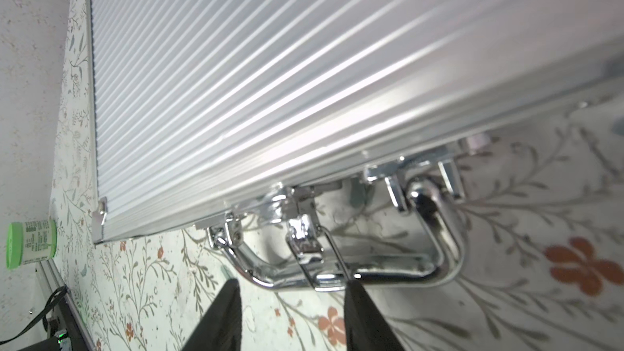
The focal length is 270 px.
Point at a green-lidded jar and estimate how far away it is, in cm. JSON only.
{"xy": [31, 237], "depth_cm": 43.2}
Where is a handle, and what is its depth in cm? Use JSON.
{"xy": [400, 267], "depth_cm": 10.2}
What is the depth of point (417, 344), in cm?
9.8
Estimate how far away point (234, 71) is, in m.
0.084
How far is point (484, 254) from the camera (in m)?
0.087
